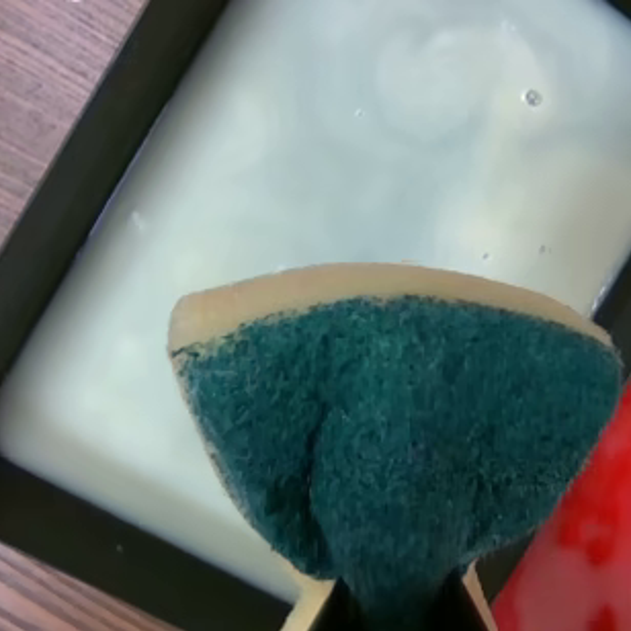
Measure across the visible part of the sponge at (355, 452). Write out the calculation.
Actual size ≈ 4.9 cm
Edge pixels: (171, 344), (509, 542)
Size in pixels = √((509 − 171)² + (542 − 344)²) = 392 px
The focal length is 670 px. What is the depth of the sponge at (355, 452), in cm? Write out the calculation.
Distance from the camera = focal length × actual size ÷ size in pixels = 670 × 4.9 ÷ 392 = 8.4 cm
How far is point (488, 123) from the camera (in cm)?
24.2
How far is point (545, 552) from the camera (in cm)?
26.6
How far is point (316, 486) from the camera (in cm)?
7.9
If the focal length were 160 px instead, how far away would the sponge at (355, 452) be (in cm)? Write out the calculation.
Distance from the camera = focal length × actual size ÷ size in pixels = 160 × 4.9 ÷ 392 = 2.0 cm
